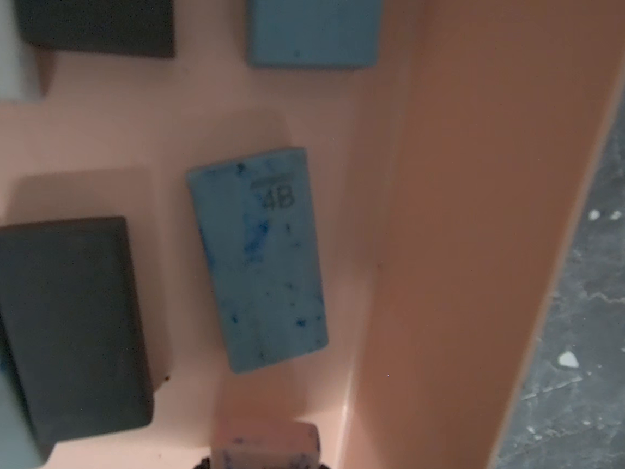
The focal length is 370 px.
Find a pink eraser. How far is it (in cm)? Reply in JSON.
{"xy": [265, 455], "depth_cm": 8.3}
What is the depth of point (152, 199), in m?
0.083
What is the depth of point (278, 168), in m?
0.075
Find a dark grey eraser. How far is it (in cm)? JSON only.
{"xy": [62, 266], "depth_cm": 7.3}
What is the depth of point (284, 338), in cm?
8.9
